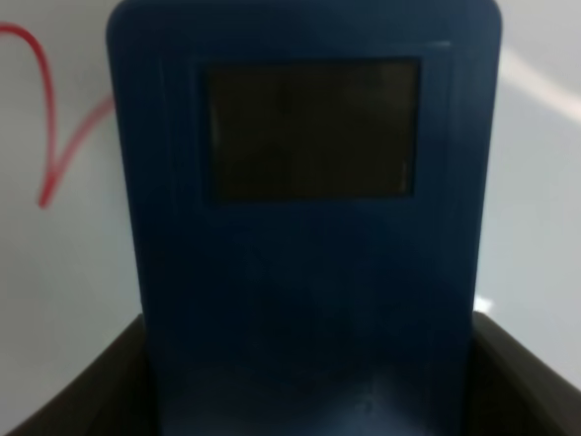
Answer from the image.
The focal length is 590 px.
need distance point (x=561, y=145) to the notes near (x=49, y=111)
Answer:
15.9 cm
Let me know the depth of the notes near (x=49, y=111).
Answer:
18.9 cm
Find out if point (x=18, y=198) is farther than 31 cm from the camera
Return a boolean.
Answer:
false
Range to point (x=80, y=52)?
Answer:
18.5 cm
